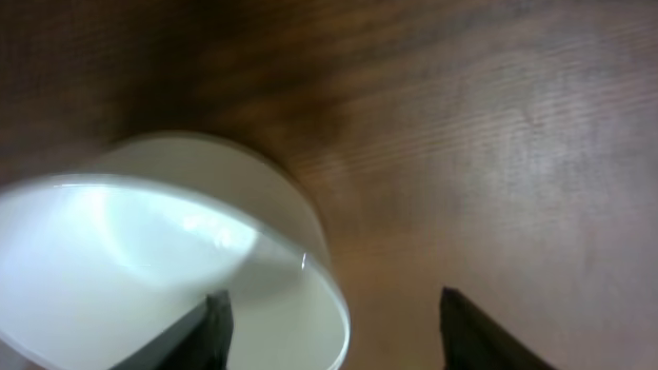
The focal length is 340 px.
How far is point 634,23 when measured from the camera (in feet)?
0.323

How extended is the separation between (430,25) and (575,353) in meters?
0.206

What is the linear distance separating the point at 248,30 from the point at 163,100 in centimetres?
3.9

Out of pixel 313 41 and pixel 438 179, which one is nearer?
pixel 313 41

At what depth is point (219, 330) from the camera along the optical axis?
3.41 inches

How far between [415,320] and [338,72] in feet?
0.456

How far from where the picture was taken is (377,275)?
0.537 ft

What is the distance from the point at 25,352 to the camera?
123 millimetres

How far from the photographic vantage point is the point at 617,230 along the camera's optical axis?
0.143 m

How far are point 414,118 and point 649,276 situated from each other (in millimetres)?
143

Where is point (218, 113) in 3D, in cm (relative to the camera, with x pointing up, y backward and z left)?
(2.5, -11.8, 3.8)

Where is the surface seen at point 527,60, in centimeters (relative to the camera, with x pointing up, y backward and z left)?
(3.9, -10.5, -6.2)

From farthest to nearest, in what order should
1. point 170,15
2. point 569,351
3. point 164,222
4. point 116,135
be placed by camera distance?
point 569,351
point 164,222
point 116,135
point 170,15

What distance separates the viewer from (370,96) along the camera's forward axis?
0.372 ft

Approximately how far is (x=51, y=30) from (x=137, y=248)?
3.64 inches

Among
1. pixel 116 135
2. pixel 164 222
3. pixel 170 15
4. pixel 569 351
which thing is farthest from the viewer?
pixel 569 351

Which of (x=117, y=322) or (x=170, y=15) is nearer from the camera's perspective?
(x=170, y=15)

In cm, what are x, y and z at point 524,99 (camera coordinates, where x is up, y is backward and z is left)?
(2.8, -11.2, -6.5)

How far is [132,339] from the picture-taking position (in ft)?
0.497

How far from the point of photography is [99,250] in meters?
0.145

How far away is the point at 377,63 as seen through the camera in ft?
0.352

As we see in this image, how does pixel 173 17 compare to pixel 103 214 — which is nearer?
pixel 173 17

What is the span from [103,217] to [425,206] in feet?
0.434
